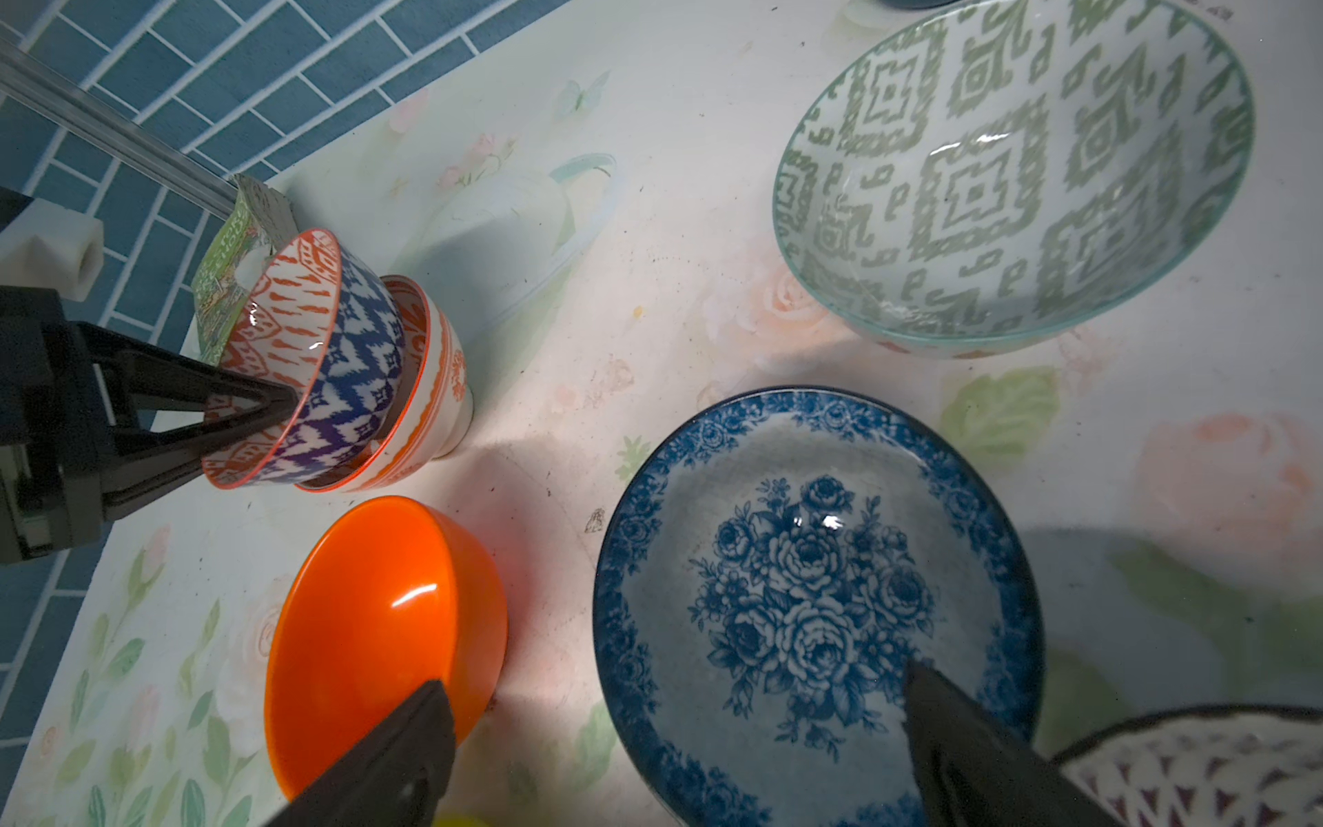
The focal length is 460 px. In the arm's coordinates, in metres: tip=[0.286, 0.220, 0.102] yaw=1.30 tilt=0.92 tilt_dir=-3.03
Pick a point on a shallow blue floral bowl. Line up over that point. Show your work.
Shallow blue floral bowl: at (809, 609)
Spot straight below the gripper: (771, 665)
Gap right in the image ≈ 0.014 m
Gap up in the image ≈ 0.017 m
Image right, in the arm's axes = (cos(yaw), sin(yaw)) = (cos(1.30), sin(1.30)) = (0.267, 0.964)
Image up, in the arm's axes = (-sin(yaw), cos(yaw)) = (-0.964, 0.267)
Move = gap right * image right + gap up * image up = 0.014 * (0.267, 0.964) + 0.017 * (-0.964, 0.267) = (-0.013, 0.018) m
Goal = tip + move = (0.286, 0.220) + (-0.013, 0.018) = (0.273, 0.238) m
Length of the move = sqrt((-0.013)^2 + 0.018^2) = 0.022 m
Lined up before the move (within 0.02 m)? 0.022 >= 0.02, so no
